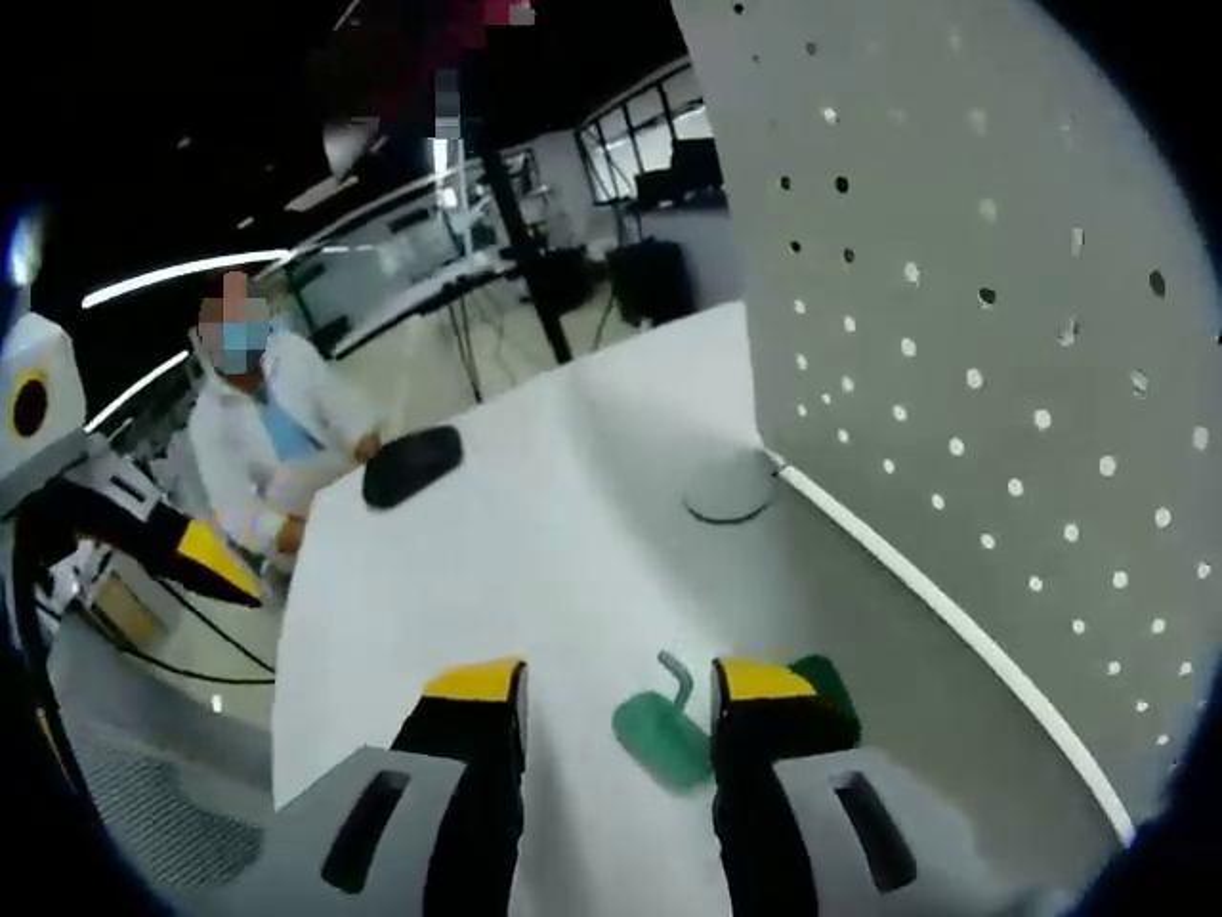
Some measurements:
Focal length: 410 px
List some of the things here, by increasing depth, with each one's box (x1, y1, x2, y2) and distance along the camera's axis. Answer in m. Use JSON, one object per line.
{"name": "green plastic object", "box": [789, 655, 861, 745], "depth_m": 0.122}
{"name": "green plastic object", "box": [613, 651, 712, 791], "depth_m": 0.127}
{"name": "round grey disc", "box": [684, 449, 777, 523], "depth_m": 0.218}

